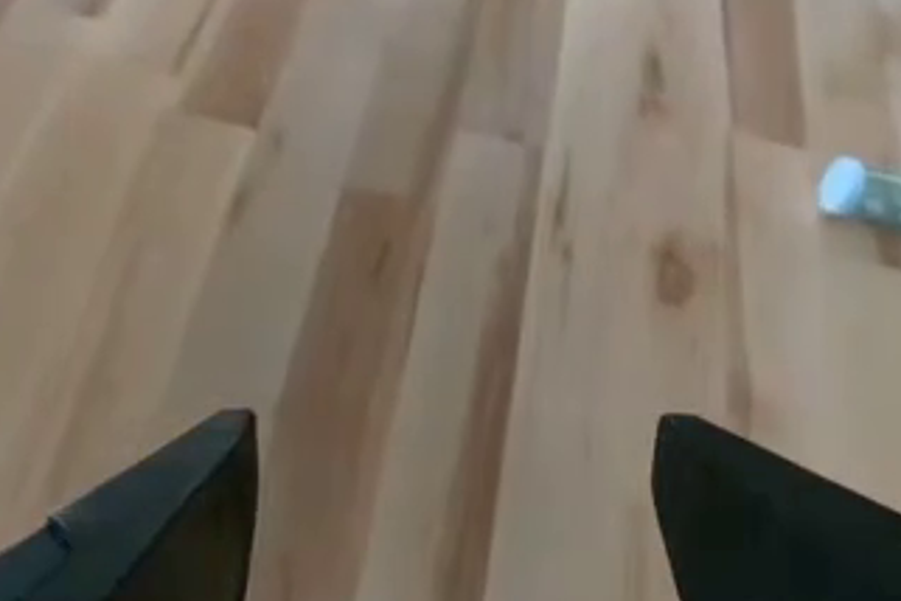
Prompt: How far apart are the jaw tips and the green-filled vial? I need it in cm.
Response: 38.9 cm.

